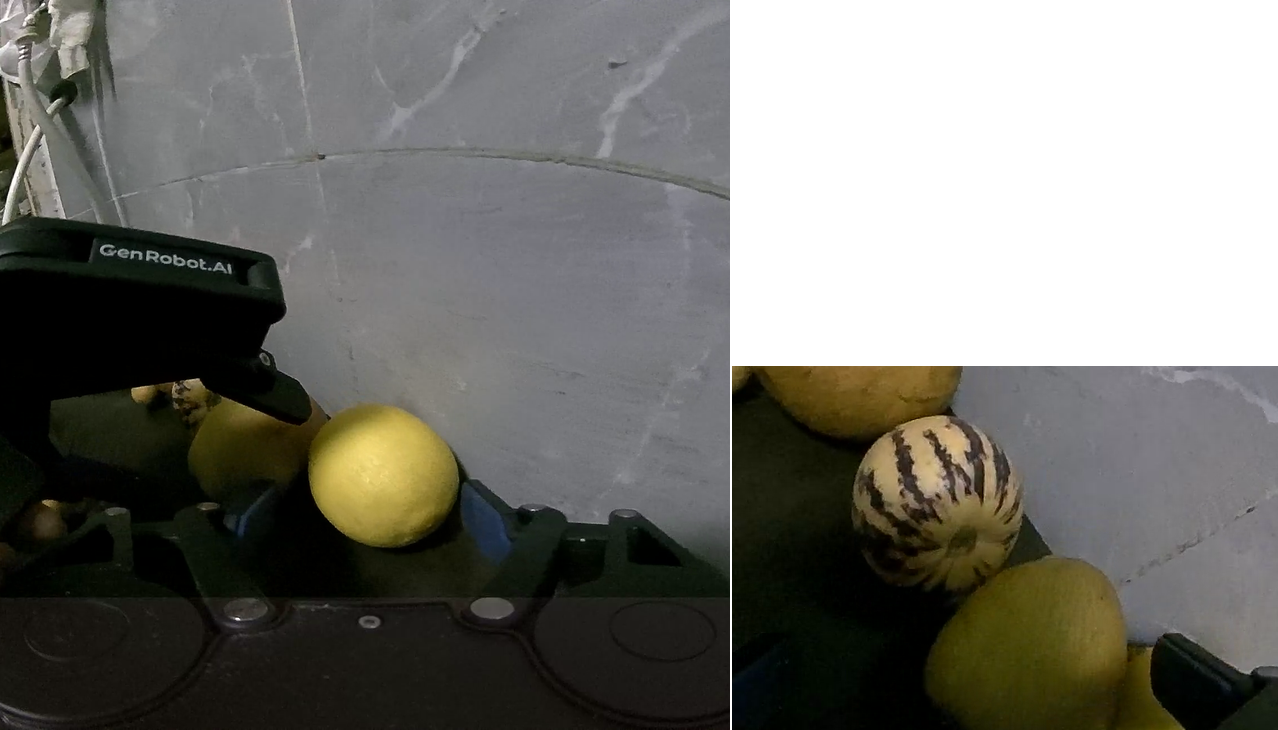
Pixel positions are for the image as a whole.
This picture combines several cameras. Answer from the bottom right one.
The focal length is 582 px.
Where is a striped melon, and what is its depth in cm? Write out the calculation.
Pixel: (937, 512)
Endpoints: (922, 588), (952, 415)
Size in the image = √((952 − 922)² + (588 − 415)²) = 176 px
Physical size ≈ 4.9 cm
Distance = focal length × physical size ÷ size in the image = 582 × 4.9 ÷ 176 = 16.2 cm
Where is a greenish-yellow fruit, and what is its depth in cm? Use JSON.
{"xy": [1025, 661], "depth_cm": 13.7}
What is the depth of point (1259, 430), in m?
0.15
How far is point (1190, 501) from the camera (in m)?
0.18
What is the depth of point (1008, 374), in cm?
21.1
